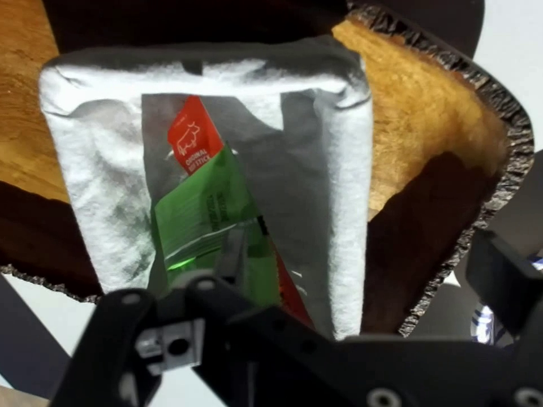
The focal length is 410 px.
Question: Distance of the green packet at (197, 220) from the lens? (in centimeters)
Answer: 21.7

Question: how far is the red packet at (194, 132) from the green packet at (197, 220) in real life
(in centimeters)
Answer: 5.7

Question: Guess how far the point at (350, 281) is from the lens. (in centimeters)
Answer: 21.6

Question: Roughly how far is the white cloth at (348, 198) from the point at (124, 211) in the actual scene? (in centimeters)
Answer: 12.3

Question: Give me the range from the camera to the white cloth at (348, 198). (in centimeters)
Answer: 19.1

